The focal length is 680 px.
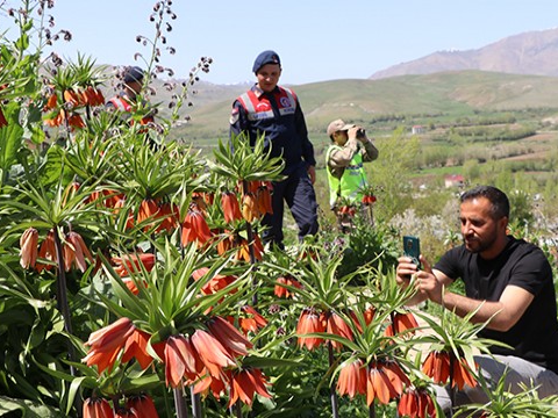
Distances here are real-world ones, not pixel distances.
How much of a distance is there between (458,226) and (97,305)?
25.0 ft

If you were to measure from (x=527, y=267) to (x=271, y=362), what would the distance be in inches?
75.3

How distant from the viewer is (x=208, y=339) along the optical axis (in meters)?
1.14

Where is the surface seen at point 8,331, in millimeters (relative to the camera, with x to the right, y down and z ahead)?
(-797, 362, 2026)

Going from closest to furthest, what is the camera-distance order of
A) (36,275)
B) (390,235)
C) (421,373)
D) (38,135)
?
1. (421,373)
2. (36,275)
3. (38,135)
4. (390,235)

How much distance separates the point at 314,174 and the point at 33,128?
8.80 ft

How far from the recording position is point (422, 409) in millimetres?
1723

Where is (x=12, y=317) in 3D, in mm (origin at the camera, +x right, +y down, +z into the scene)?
(-762, 311, 1962)

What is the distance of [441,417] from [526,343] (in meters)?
1.63

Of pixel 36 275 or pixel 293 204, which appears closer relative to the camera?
pixel 36 275

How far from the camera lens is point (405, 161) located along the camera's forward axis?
60.5 ft

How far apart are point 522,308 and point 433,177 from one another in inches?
2323

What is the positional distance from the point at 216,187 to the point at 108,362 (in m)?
1.31

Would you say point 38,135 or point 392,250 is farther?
point 392,250

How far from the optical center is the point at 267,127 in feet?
17.0

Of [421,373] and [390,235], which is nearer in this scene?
[421,373]

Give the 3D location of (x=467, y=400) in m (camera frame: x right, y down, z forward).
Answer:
(0.80, 0.81, 2.87)

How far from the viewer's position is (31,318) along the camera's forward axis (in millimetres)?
2011

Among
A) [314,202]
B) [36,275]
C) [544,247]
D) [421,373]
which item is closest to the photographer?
[421,373]

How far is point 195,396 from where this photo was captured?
1424mm

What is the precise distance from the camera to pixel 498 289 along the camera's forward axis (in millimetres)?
3129

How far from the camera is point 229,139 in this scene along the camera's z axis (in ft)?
8.68

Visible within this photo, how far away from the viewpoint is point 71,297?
2128mm
